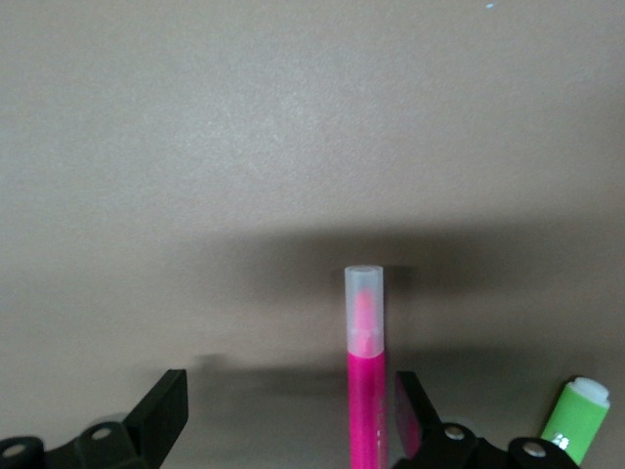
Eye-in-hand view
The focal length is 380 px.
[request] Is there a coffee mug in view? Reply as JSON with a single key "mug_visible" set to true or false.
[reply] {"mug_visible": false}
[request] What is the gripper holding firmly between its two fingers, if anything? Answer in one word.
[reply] Nothing
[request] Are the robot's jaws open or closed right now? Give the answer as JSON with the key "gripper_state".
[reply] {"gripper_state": "open"}
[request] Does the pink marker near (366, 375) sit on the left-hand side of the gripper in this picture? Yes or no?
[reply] No
